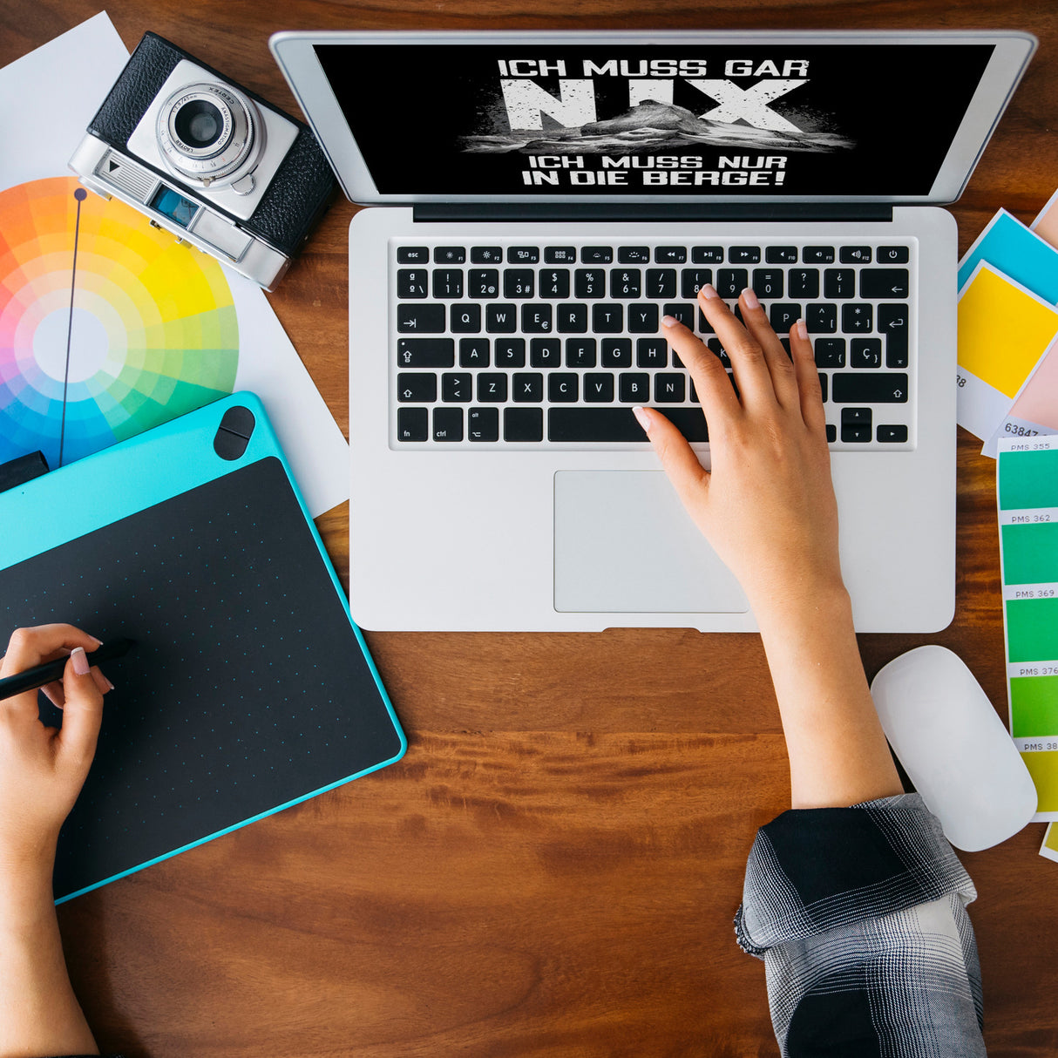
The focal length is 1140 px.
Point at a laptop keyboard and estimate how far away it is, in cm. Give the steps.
Pixel: (614, 342)
Opposite edges: (395, 347), (907, 326)
Size in the image = √((907 - 395)² + (347 - 326)²) = 512 px
Actual size ≈ 26.2 cm
Depth = focal length × actual size / size in the image = 1140 × 26.2 / 512 = 58.3 cm
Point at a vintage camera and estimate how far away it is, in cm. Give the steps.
Pixel: (207, 162)
Opposite edges: (110, 94), (309, 232)
Size in the image = √((309 - 110)² + (232 - 94)²) = 242 px
Actual size ≈ 12.3 cm
Depth = focal length × actual size / size in the image = 1140 × 12.3 / 242 = 57.9 cm
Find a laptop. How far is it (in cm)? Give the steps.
Pixel: (588, 285)
Opposite edges: (350, 417), (1033, 47)
Size in the image = √((1033 - 350)² + (417 - 47)²) = 777 px
Actual size ≈ 39.6 cm
Depth = focal length × actual size / size in the image = 1140 × 39.6 / 777 = 58.1 cm
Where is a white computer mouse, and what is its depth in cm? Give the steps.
Pixel: (953, 748)
Opposite edges: (900, 655), (1007, 837)
Size in the image = √((1007 - 900)² + (837 - 655)²) = 211 px
Actual size ≈ 10.9 cm
Depth = focal length × actual size / size in the image = 1140 × 10.9 / 211 = 58.9 cm
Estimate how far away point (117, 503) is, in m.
0.61
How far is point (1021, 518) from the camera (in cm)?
60.1
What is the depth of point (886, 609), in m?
0.58
